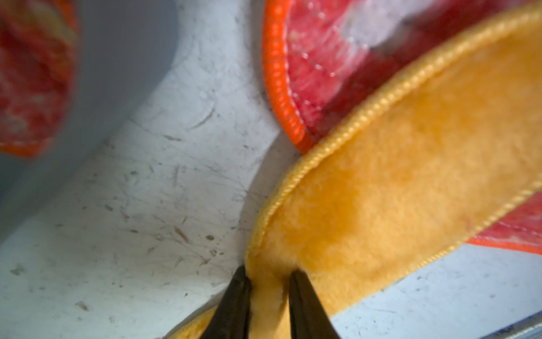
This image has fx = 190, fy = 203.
* **point (124, 168) distance from lens (m):** 0.069
* **depth of point (145, 184) (m):** 0.072
* **Distance (point (145, 184), point (312, 303)) (m):** 0.075
